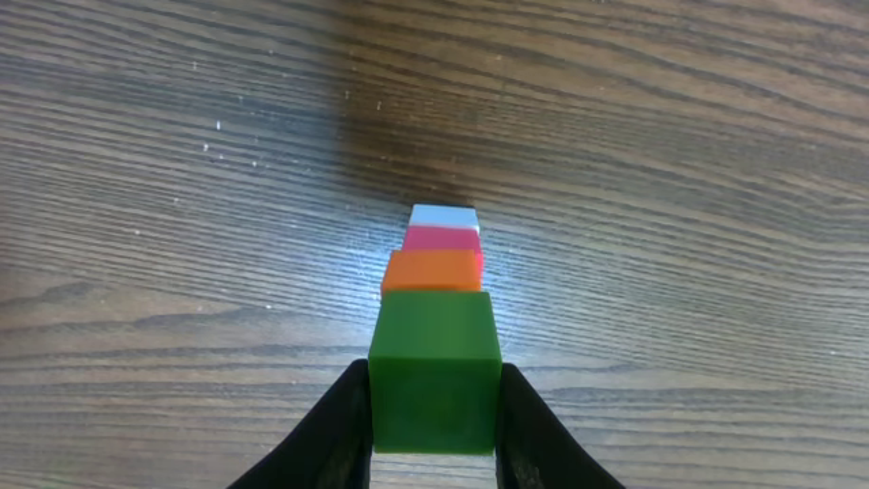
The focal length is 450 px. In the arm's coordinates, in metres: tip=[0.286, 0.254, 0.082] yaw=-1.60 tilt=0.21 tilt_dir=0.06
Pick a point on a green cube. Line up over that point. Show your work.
Green cube: at (435, 381)
Spot straight below the gripper: (433, 385)
Error right in the picture ≈ 0.001 m
Error up in the picture ≈ 0.009 m
Picture right, in the arm's axes = (cos(yaw), sin(yaw)) = (cos(-1.60), sin(-1.60)) = (-0.029, -1.000)
Picture up, in the arm's axes = (-sin(yaw), cos(yaw)) = (1.000, -0.029)
Move = error right · picture right + error up · picture up = 0.001 · (-0.029, -1.000) + 0.009 · (1.000, -0.029) = (0.009, -0.001) m
Target = tip + move = (0.286, 0.254) + (0.009, -0.001) = (0.295, 0.253) m
Length of the move = √(0.009² + (-0.001)²) = 0.009 m
Lined up already (within 0.02 m)? 0.009 < 0.02, so yes
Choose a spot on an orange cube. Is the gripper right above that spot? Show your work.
Orange cube: at (433, 272)
Spot straight below the gripper: (433, 385)
Error right in the picture ≈ -0.001 m
Error up in the picture ≈ 0.019 m
Picture right, in the arm's axes = (cos(yaw), sin(yaw)) = (cos(-1.60), sin(-1.60)) = (-0.029, -1.000)
Picture up, in the arm's axes = (-sin(yaw), cos(yaw)) = (1.000, -0.029)
Move = error right · picture right + error up · picture up = -0.001 · (-0.029, -1.000) + 0.019 · (1.000, -0.029) = (0.019, 0.000) m
Target = tip + move = (0.286, 0.254) + (0.019, 0.000) = (0.305, 0.254) m
Length of the move = √(0.019² + 0.000²) = 0.019 m
Lined up (within 0.02 m)? 0.019 < 0.02, so yes
